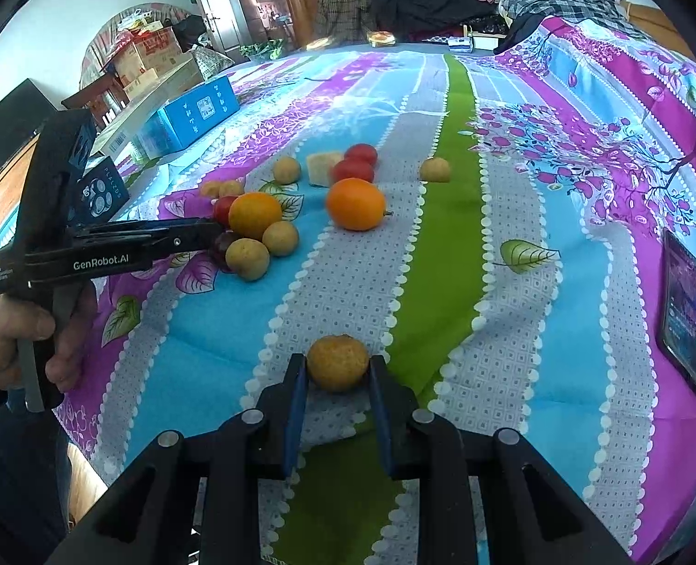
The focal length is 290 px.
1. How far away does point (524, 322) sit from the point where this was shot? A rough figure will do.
12 cm.
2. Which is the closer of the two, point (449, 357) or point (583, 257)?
Point (449, 357).
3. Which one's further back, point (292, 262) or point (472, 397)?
Point (292, 262).
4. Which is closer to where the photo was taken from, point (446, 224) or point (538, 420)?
Point (538, 420).
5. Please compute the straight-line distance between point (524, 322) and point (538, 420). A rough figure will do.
5 cm.
